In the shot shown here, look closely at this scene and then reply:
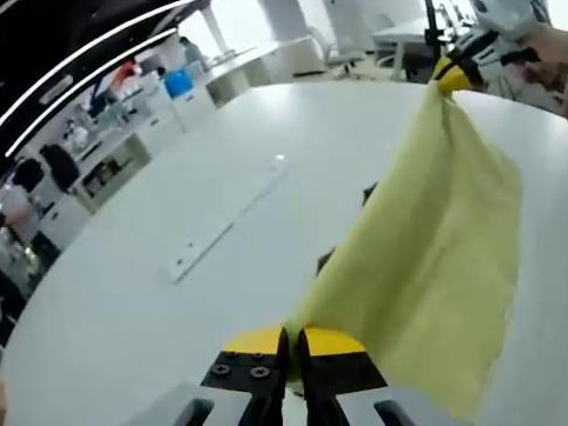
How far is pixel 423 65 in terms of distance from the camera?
5.615ft

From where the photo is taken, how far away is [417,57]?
1651 millimetres

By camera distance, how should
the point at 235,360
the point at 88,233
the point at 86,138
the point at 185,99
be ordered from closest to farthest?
the point at 235,360 < the point at 88,233 < the point at 185,99 < the point at 86,138

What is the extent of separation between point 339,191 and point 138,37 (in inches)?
256.49

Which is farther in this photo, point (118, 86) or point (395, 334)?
point (118, 86)

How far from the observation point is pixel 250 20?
12.212 feet

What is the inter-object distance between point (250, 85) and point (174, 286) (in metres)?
2.98

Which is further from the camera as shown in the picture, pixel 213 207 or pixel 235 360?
pixel 213 207

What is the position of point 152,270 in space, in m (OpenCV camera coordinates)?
(-0.223, 0.094, 0.373)

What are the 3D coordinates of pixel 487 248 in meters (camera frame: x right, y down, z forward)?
(0.212, 0.035, 0.195)

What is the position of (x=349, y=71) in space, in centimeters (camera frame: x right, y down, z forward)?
(77.1, -171.9, 259.6)

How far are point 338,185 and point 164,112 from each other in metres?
2.06

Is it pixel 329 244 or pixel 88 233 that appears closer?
pixel 329 244

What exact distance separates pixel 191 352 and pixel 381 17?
2.94m

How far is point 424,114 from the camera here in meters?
0.23

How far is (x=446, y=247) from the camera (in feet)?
0.68

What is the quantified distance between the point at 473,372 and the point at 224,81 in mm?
2930

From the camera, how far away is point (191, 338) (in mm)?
260

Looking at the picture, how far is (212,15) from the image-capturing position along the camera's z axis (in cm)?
397.7

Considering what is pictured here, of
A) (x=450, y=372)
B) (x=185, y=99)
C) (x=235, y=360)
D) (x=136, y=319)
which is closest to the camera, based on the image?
(x=235, y=360)

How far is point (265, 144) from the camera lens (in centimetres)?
54.1

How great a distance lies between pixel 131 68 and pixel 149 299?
6.11 meters

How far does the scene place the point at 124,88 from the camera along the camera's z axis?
415.2 cm
